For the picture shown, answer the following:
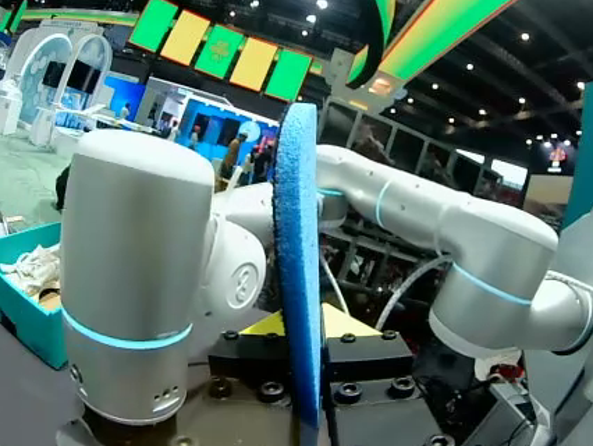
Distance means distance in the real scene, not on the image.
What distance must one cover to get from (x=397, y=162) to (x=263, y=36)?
18.403ft

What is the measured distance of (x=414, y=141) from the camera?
2172mm

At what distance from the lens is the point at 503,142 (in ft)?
18.871

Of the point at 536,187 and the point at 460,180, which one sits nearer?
the point at 460,180

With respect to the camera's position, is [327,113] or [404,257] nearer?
[327,113]

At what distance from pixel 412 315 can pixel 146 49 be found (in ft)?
23.529

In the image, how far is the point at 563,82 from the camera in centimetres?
347.8

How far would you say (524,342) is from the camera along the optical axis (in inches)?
10.83

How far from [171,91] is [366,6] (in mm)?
4568

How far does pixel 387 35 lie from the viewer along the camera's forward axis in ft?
14.018

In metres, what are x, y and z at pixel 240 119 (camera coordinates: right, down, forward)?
(-1.291, -2.281, 6.213)

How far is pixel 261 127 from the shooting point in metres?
6.310

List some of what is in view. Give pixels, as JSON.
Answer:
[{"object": "insole", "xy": [297, 282]}]

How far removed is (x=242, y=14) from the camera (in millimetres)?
5654

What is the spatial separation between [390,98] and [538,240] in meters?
6.671

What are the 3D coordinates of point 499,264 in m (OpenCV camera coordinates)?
(0.214, 0.049, 0.260)

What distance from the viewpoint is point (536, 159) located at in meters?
5.482

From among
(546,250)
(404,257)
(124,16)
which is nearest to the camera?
(546,250)
